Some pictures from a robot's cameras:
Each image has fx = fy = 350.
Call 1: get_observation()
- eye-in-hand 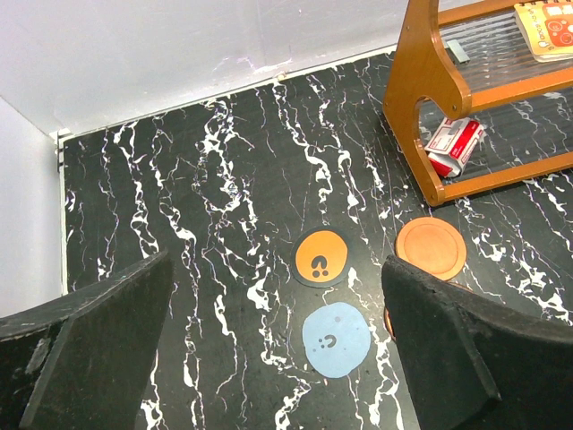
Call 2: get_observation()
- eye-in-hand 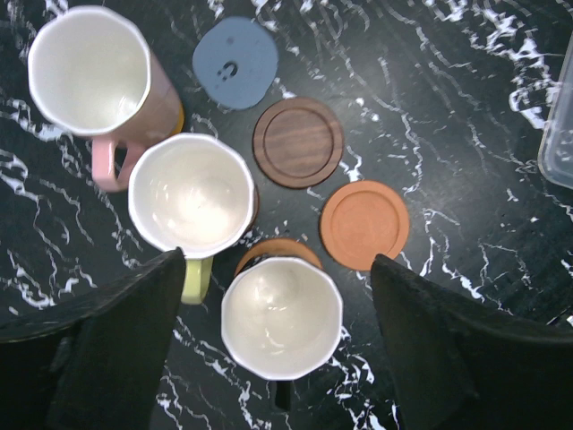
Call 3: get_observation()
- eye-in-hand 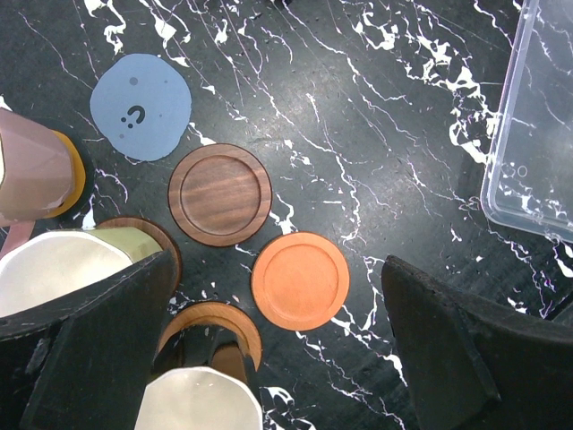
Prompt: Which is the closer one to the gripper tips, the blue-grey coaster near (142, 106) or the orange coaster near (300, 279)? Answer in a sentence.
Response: The orange coaster — that one's closer.

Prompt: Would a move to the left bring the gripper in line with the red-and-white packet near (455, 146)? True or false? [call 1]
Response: false

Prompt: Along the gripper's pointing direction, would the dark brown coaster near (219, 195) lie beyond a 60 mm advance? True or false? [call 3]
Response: true

